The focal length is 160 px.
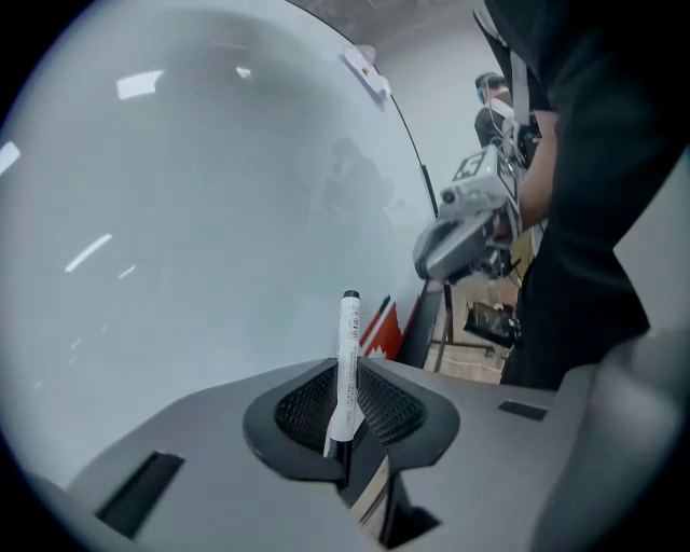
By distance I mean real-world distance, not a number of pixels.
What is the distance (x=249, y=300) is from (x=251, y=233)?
0.153 ft

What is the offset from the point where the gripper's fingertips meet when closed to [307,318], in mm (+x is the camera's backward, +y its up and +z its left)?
(-28, 17, 41)

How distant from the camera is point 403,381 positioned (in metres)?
0.073

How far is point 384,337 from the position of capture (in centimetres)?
22.0

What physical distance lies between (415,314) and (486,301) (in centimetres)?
113.4

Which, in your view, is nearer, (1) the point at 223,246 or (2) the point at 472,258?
(1) the point at 223,246

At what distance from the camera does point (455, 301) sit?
112.3cm

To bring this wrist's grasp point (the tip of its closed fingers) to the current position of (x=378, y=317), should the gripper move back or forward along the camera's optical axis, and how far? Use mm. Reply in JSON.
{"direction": "forward", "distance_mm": 110}

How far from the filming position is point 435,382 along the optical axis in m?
0.066

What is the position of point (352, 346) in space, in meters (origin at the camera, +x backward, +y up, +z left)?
(-0.106, -0.048, -0.004)

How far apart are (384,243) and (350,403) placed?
22.3 centimetres

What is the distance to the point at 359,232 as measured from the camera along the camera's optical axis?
204 millimetres

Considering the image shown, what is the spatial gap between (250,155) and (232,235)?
67 mm

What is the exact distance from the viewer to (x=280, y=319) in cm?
11.8

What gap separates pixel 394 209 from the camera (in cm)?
30.1

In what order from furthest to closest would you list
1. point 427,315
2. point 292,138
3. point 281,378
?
point 427,315, point 292,138, point 281,378

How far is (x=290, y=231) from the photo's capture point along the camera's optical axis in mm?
128

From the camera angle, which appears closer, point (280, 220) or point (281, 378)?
point (281, 378)

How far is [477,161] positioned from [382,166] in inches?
7.06

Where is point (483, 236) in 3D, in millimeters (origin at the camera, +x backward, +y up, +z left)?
(-135, 41, -142)

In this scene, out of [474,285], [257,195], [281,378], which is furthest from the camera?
[474,285]

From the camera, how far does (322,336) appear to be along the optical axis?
149 mm

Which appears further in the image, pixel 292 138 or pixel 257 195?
pixel 292 138

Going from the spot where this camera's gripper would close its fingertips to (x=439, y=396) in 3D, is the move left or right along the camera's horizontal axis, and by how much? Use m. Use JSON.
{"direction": "right", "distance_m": 0.033}

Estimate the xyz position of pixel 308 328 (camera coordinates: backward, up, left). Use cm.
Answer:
(-13.8, -4.6, 3.2)

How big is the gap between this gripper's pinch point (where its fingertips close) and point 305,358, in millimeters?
52

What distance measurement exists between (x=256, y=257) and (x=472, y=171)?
245mm
